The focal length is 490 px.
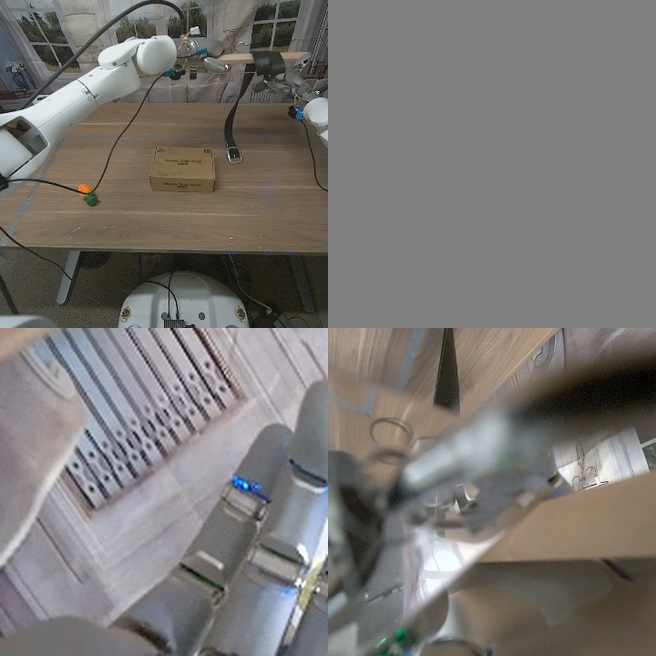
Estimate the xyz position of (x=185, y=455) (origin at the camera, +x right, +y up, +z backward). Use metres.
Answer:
(0.018, 0.024, -0.389)

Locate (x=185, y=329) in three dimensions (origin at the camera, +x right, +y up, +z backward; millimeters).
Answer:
(20, 106, -392)

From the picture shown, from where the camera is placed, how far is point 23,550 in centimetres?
41.2

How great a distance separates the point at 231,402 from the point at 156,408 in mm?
56

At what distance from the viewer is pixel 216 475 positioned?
380 millimetres

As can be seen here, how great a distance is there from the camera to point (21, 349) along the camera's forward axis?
39.6 cm

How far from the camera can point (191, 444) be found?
0.39 metres

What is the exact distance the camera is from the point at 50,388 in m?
0.42

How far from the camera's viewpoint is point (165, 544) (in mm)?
391

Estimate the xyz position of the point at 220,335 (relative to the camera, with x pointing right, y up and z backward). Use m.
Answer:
(0.045, 0.103, -0.386)

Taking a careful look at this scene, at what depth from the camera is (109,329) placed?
1.339 feet

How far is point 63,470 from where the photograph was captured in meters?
0.41

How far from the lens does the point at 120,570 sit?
0.40 meters
